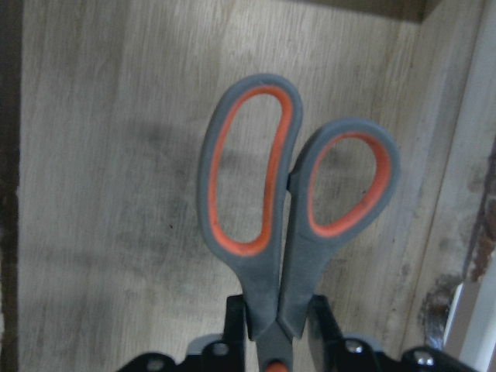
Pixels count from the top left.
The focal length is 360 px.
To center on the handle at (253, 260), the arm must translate left.
